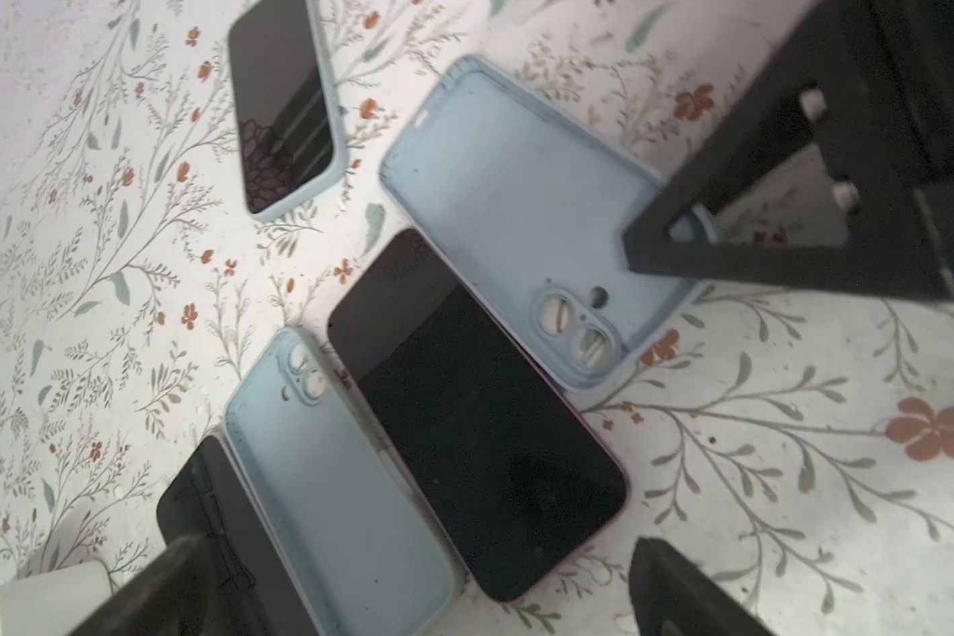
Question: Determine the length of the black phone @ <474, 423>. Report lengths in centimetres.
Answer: roughly 14.5 centimetres

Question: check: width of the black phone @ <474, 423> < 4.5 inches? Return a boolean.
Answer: true

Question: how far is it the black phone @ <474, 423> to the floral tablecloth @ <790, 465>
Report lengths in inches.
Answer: roughly 4.2 inches

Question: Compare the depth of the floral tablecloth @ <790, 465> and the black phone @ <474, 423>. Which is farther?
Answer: the black phone

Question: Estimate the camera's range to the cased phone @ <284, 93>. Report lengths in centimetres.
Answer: roughly 27.5 centimetres

